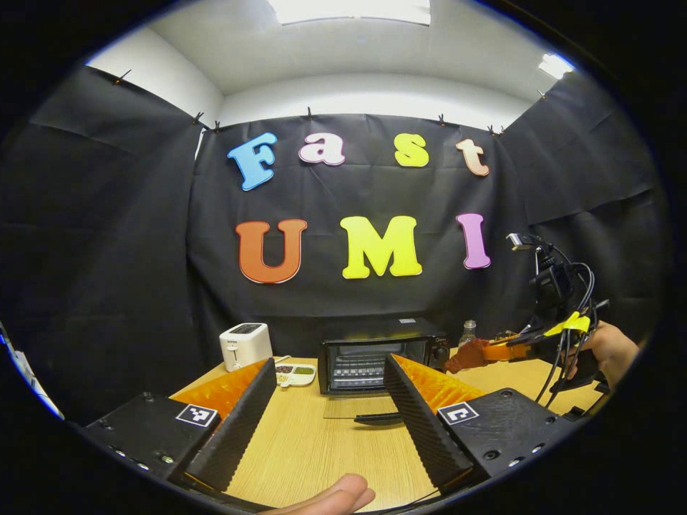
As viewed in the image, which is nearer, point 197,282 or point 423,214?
point 197,282

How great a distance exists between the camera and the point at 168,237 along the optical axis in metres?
0.73

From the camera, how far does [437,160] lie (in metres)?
1.05

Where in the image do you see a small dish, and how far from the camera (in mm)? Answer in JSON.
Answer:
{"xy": [294, 372], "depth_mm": 643}

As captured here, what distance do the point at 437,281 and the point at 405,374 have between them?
35.62 inches

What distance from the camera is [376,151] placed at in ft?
3.39

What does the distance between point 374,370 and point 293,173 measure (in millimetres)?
981

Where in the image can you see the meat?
(464, 355)

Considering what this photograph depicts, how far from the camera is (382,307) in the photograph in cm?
92.1

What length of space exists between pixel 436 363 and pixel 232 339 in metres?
0.58

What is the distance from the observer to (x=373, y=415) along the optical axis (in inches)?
14.40

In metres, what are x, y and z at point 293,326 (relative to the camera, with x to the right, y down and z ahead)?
(-0.206, 0.324, 0.889)

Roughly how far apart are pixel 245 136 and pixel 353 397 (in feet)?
4.58

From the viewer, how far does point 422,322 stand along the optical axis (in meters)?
0.66

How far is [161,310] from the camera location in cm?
64.9

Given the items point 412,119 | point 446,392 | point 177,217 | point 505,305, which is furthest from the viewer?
point 412,119

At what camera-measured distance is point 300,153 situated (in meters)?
1.01

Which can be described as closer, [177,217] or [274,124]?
[177,217]

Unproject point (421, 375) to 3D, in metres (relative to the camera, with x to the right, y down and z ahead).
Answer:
(0.046, 0.076, 0.110)

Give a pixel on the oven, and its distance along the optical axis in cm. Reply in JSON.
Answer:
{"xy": [376, 355], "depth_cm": 71.7}
